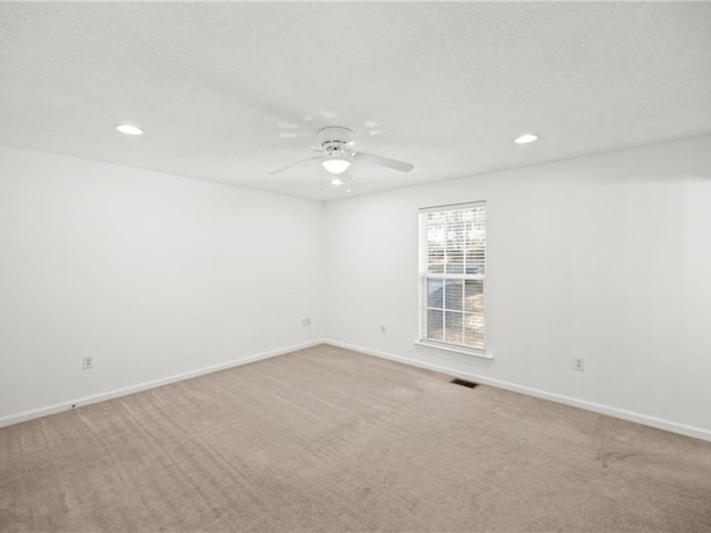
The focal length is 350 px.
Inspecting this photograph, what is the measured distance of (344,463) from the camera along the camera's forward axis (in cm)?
245

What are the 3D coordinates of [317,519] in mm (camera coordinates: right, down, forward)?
(-211, 1397, 1916)

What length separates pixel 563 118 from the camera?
8.17ft

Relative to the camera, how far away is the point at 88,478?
88.3 inches

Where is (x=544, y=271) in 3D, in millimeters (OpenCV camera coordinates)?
(1960, 52, 3679)

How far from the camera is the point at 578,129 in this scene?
107 inches

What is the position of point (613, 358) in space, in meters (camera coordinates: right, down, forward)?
(2.37, 0.84, 3.27)

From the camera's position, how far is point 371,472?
7.72ft

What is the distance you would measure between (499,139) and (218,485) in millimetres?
3279

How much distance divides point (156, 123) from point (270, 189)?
2435 millimetres

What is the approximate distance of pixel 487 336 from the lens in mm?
4088

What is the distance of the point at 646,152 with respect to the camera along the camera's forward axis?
310 cm

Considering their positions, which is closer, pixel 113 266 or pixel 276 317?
pixel 113 266

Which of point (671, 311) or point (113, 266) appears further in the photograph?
point (113, 266)

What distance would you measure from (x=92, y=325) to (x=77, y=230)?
95 cm

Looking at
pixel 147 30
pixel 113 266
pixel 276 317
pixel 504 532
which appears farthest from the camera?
pixel 276 317

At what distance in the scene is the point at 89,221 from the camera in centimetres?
340

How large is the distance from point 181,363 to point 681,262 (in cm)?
506

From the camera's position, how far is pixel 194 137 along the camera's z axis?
2770 mm

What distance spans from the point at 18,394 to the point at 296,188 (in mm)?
3592

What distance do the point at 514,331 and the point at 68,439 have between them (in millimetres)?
4264

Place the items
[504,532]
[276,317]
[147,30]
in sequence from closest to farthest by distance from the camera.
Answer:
[147,30]
[504,532]
[276,317]

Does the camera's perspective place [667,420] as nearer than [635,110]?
No
